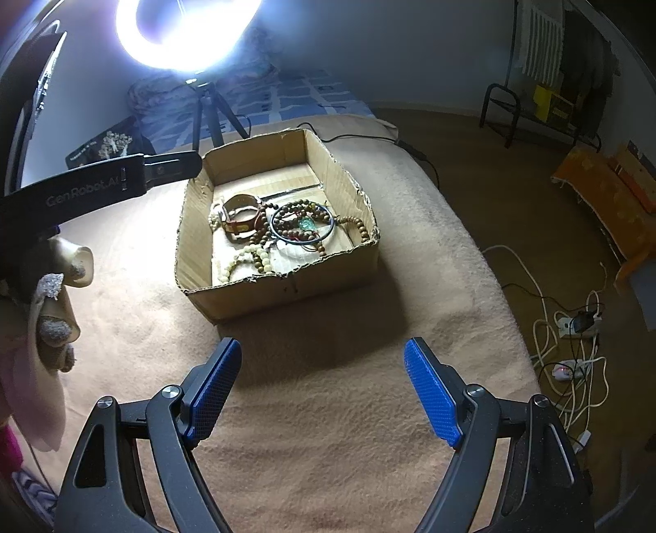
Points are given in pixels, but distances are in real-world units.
1. Find the distance between point (390,467) and point (465,176).
1119 millimeters
2. How far does the shallow cardboard box at (287,291) lie from the point of view of this shot?
200 millimeters
3. Who's closer to the camera, point (298,76) or point (249,356)?
point (249,356)
4. is point (351,75) behind point (353,412) depth-wise
(Y/N)
Y
